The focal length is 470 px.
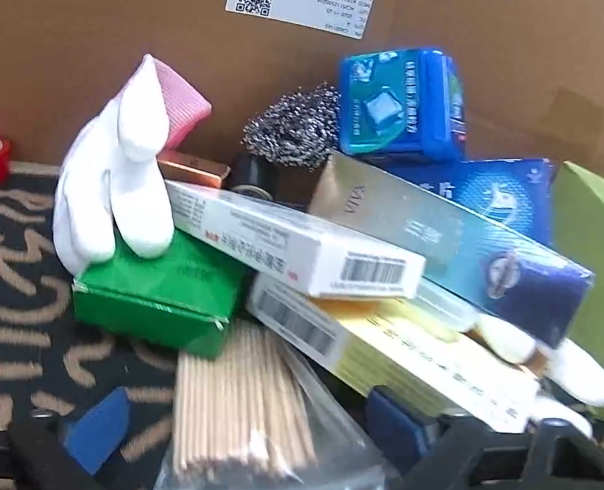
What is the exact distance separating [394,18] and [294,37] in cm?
6.1

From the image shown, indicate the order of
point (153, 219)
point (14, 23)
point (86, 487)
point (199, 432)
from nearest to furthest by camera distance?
point (86, 487), point (199, 432), point (153, 219), point (14, 23)

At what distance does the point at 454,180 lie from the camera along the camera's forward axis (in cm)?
23.2

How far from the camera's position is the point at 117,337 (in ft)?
0.562

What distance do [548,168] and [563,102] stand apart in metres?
0.137

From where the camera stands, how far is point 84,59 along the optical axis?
230mm

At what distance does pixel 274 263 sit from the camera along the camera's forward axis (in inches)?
6.43

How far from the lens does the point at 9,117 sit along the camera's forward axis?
0.238 m

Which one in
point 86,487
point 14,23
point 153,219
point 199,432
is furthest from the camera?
point 14,23

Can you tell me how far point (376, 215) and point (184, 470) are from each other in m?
0.148

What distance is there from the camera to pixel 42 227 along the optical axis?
20.5 cm

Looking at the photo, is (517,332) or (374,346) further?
(517,332)

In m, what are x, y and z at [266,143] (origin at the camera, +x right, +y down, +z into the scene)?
(-0.018, -0.054, 0.244)

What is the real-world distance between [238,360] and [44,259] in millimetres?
103

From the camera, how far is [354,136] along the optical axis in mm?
230

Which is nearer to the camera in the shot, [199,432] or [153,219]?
[199,432]

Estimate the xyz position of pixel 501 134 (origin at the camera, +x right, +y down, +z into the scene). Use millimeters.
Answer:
(146, -81, 311)

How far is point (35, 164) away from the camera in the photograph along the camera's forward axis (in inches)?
10.14

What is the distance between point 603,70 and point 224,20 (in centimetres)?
28.3

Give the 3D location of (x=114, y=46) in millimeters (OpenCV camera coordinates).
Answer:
(-102, -114, 230)

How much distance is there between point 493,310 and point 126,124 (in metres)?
0.182

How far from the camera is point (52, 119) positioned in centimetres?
24.6
